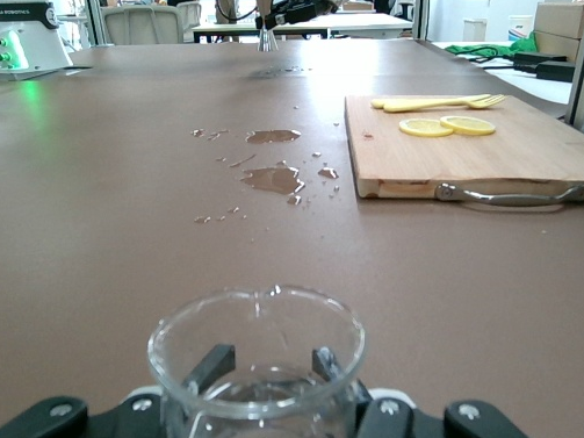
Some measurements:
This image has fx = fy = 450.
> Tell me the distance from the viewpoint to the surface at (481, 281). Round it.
Approximately 0.25 m.
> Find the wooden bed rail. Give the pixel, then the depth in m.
I can't find the wooden bed rail in this picture.
